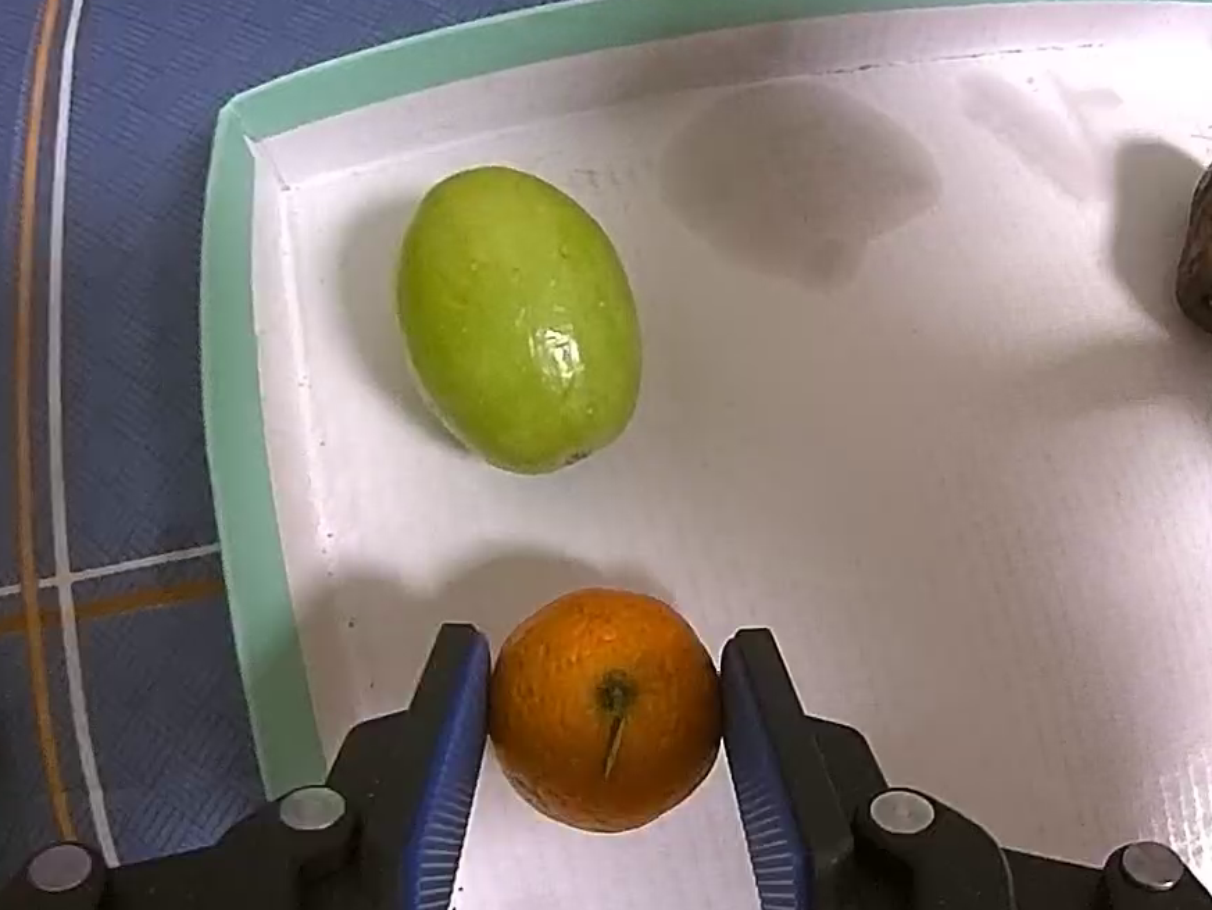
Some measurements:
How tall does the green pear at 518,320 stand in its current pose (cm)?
I'd say 3.6 cm.
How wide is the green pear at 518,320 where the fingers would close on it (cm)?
That'd be about 3.6 cm.
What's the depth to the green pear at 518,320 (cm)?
Estimated at 12.4 cm.
